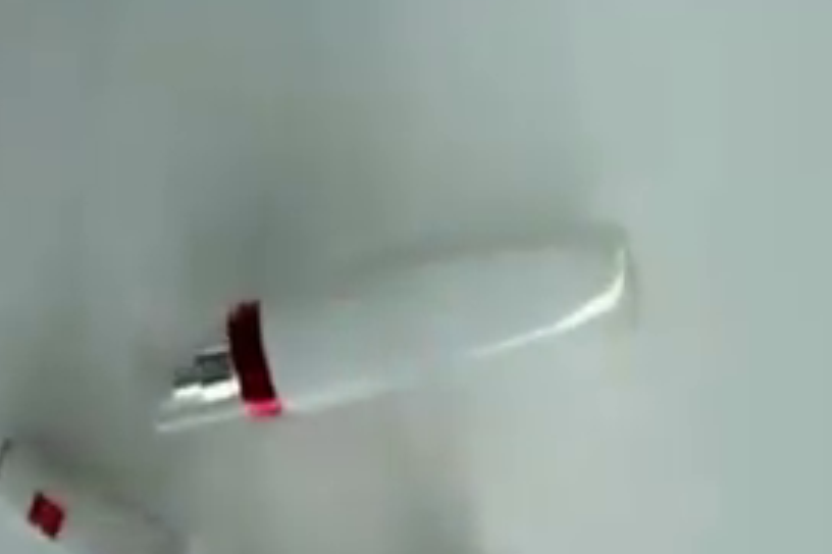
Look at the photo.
Q: If paint floods the photo upward from the bottom, does the red label located at column 44, row 512 stay clear of it longer than the white tube located at column 411, row 322?
A: no
Q: If the white tube located at column 411, row 322 should be pushed toward the red label located at column 44, row 512, do the fingers go on its left or right side in the camera image?
A: right
Q: In a left-right flipped copy of this picture, which side would the red label located at column 44, row 512 be on relative to the white tube located at column 411, row 322, left or right?
A: right
